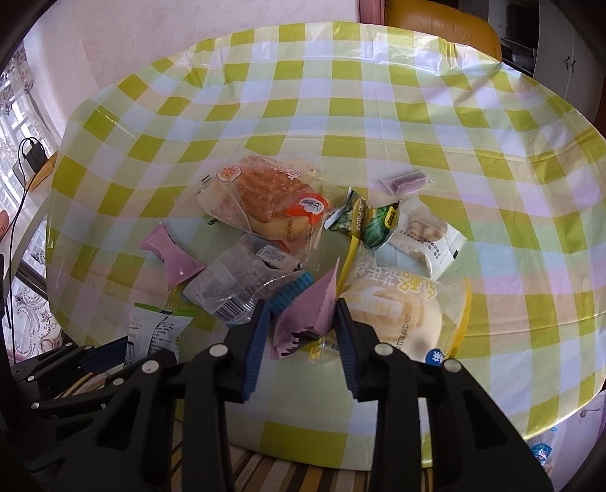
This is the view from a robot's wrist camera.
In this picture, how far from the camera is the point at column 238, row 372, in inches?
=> 2.7 in
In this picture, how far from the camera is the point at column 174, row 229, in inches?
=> 9.1 in
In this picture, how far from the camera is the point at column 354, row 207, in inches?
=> 7.0 in
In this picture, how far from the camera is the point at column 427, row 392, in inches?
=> 2.4 in
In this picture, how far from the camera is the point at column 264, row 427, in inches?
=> 4.9 in
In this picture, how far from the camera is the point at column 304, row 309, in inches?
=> 4.7 in
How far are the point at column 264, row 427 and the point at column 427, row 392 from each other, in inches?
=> 4.6 in
